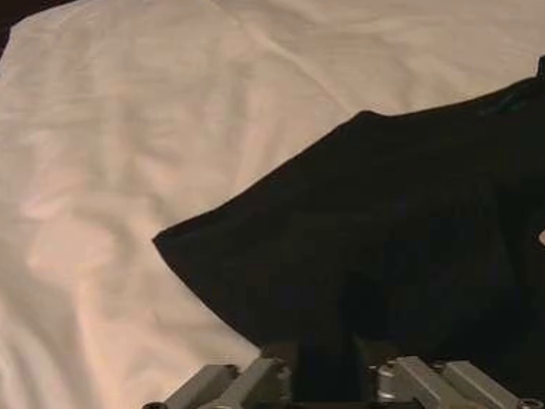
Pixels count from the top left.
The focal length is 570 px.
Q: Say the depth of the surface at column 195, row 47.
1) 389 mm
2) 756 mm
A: 2
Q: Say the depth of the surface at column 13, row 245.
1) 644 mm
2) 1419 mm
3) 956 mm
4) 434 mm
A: 4
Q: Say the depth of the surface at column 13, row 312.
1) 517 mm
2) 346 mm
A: 2
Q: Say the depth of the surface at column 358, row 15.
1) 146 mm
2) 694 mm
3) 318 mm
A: 2
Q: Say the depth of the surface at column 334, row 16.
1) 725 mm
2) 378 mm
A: 1
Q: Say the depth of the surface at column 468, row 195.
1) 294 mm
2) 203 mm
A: 1
